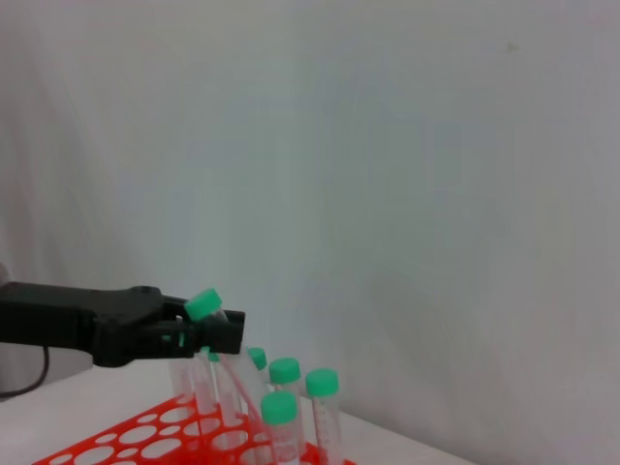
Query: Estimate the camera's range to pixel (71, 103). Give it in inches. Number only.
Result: 32.3
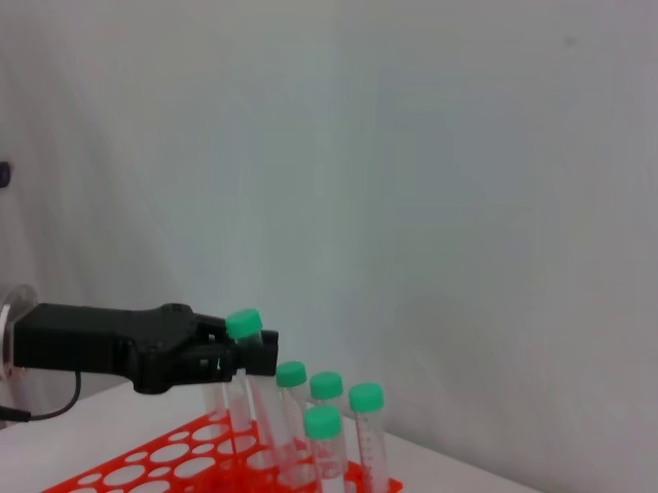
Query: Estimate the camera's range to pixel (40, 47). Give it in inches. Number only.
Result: 36.0
